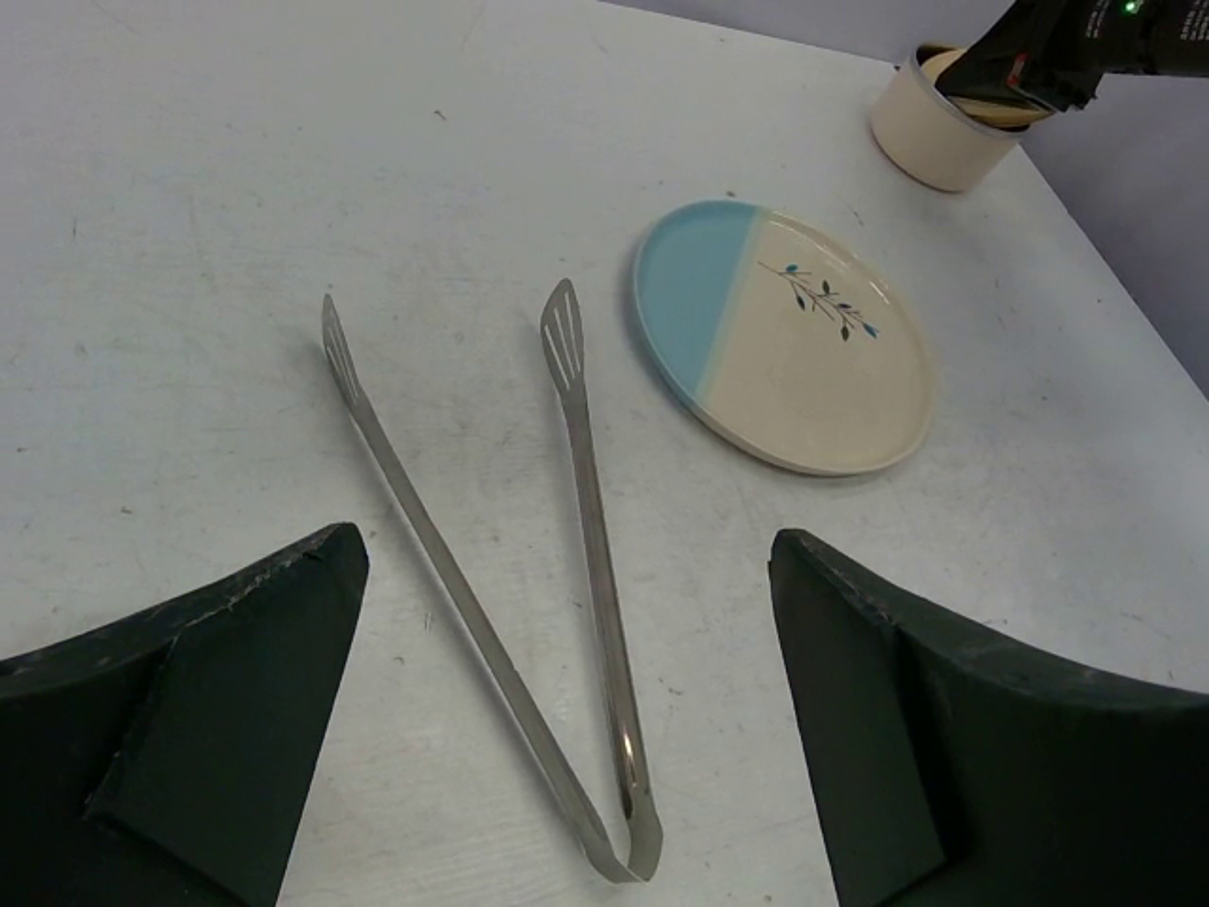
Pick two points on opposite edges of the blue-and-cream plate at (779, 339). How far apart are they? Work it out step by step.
Real size ≈ 20.7 cm
Edges: (645, 242), (921, 440)
Apparent size = √((921 − 645)² + (440 − 242)²) = 340 px
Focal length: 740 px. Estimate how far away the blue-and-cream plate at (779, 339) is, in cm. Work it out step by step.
Distance = focal length × real size / apparent size = 740 × 20.7 / 340 = 45.1 cm
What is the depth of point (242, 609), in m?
0.101
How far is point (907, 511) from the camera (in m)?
0.427
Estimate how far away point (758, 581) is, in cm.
37.1
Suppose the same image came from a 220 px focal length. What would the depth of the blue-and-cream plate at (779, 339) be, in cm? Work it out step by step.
Distance = focal length × real size / apparent size = 220 × 20.7 / 340 = 13.4 cm
